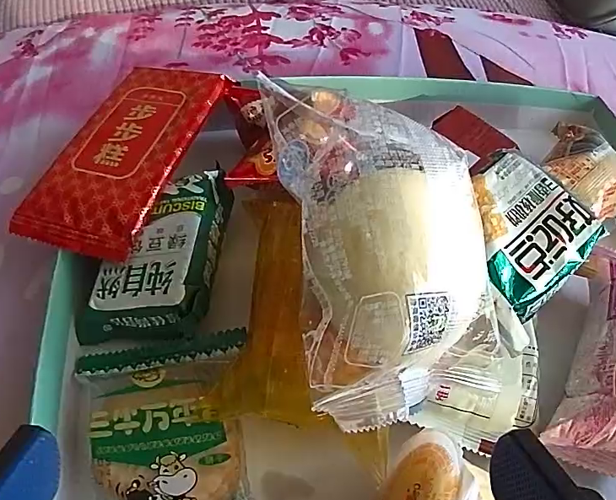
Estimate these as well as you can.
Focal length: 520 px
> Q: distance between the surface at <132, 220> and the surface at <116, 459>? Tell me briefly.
About 88mm apart.
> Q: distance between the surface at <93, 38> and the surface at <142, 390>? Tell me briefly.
About 289mm apart.
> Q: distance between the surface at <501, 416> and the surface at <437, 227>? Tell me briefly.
About 79mm apart.
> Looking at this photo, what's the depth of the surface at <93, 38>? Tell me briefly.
Close to 337mm.
